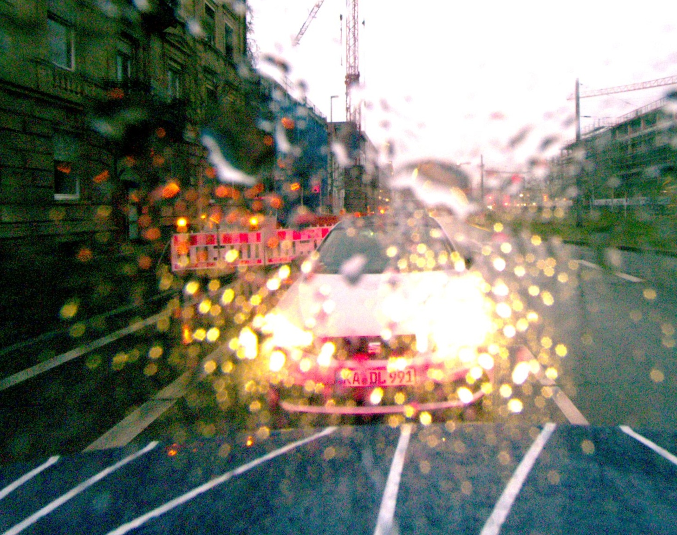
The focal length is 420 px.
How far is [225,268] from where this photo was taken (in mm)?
11456

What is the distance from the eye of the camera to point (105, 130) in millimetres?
13796

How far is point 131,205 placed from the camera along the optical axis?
1657 cm

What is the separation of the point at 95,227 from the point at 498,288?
38.9ft

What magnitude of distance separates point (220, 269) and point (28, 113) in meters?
6.14

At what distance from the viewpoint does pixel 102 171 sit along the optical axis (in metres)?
13.9

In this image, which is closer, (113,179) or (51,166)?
(51,166)

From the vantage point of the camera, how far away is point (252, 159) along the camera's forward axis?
25.7m

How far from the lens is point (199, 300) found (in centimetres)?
1123

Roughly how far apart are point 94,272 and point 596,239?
16.7 metres

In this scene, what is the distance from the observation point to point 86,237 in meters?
13.5

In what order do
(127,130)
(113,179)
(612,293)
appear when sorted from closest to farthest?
(612,293), (127,130), (113,179)

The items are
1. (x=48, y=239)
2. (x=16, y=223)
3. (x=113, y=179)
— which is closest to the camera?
(x=16, y=223)

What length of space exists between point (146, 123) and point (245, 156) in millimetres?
10179

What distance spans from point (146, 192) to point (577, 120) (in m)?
24.3

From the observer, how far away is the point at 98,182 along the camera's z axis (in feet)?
45.2

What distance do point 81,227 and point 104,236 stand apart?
901 millimetres

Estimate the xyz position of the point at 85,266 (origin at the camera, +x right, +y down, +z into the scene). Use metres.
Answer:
(-6.57, -0.16, 12.81)

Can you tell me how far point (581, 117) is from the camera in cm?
2396

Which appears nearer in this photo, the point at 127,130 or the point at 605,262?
the point at 605,262

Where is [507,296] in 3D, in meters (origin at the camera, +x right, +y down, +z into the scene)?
(3.06, 0.52, 7.24)

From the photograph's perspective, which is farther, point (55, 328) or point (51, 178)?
point (51, 178)

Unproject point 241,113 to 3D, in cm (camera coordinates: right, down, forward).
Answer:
(-515, -866, 2387)
